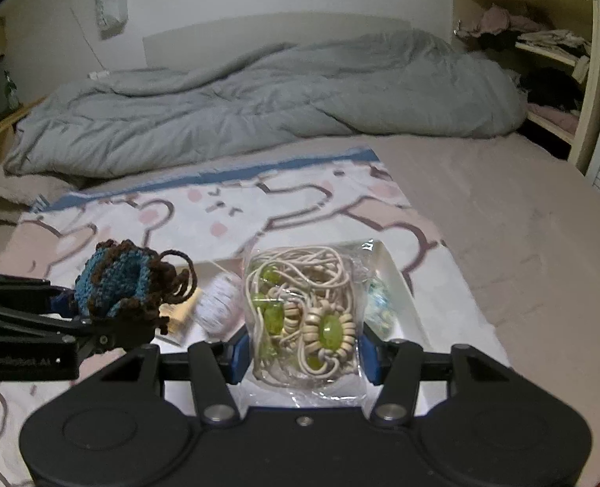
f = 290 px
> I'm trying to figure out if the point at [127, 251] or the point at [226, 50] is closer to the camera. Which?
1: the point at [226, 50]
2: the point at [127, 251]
2
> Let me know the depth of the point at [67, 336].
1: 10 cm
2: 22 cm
1
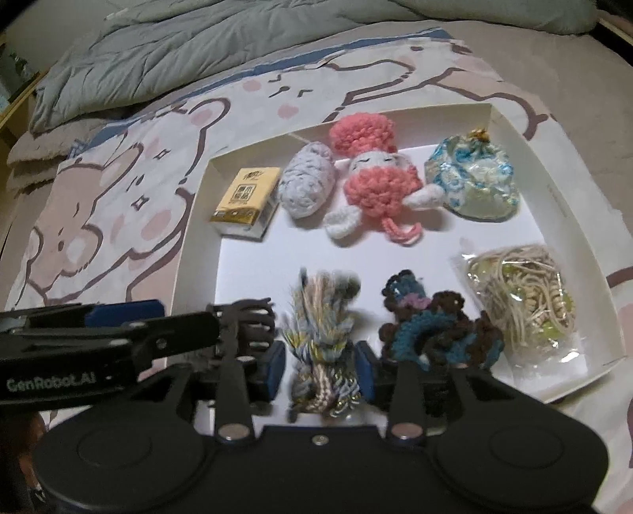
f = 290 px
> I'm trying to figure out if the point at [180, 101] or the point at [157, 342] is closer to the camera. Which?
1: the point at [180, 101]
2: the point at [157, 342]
2
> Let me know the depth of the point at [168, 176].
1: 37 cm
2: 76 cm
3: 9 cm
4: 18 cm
1
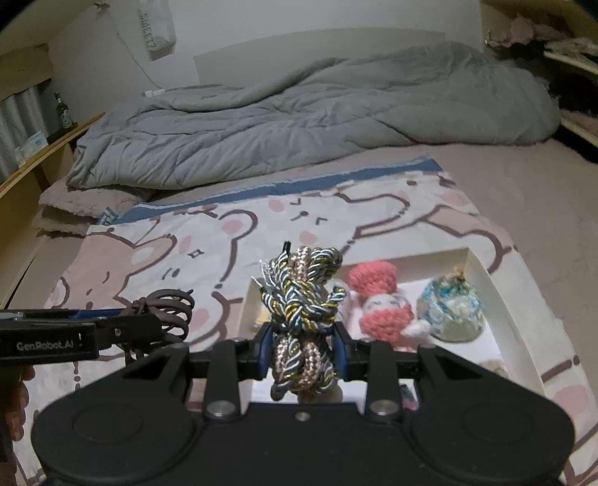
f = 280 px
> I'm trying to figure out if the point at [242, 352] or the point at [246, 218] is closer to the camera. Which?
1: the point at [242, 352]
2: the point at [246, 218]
1
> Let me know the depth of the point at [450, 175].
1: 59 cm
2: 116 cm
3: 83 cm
1
